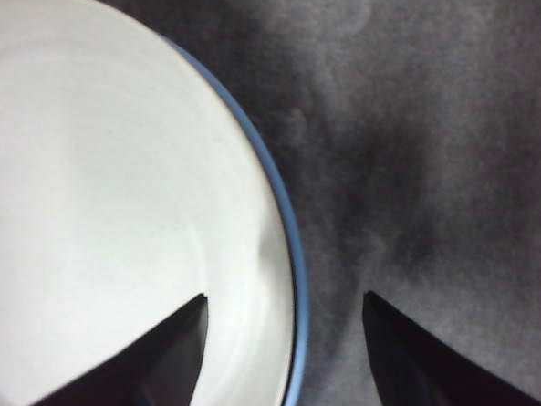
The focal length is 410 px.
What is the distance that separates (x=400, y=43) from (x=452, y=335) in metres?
0.10

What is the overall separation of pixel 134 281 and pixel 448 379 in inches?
5.06

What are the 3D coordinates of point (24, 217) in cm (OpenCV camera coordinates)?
(-10.8, 0.6, 18.5)

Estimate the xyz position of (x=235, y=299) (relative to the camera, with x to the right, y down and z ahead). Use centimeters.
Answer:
(-1.3, 3.5, 15.0)

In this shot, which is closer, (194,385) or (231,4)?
(194,385)

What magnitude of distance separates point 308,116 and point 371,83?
2.4 cm

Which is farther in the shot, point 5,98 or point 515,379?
point 5,98

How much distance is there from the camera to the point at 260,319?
0.14 metres

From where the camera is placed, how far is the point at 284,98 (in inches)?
5.85

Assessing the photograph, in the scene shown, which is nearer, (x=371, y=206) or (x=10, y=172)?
(x=371, y=206)

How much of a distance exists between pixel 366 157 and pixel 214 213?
0.06 m

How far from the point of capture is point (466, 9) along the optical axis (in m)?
0.13

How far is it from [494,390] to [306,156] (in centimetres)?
9.4

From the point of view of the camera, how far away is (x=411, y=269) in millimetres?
135

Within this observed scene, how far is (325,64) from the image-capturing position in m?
0.14

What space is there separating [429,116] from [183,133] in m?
0.08

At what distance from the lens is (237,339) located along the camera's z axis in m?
0.15

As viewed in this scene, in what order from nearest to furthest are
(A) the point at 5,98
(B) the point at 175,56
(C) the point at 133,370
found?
(C) the point at 133,370
(B) the point at 175,56
(A) the point at 5,98

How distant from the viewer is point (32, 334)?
0.19 metres

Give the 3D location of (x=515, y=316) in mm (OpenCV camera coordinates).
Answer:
(75, 35, 124)

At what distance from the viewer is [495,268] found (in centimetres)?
12.6

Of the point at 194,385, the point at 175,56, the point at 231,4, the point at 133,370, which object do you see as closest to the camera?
the point at 133,370

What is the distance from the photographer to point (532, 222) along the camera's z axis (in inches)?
4.78
